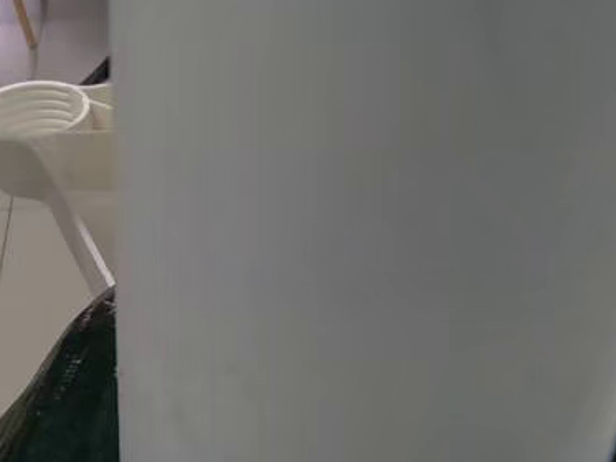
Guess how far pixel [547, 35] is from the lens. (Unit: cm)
5.1
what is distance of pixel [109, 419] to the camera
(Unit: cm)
6.0
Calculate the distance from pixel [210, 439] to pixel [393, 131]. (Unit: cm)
2.9
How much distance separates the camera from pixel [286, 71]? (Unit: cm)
5.1
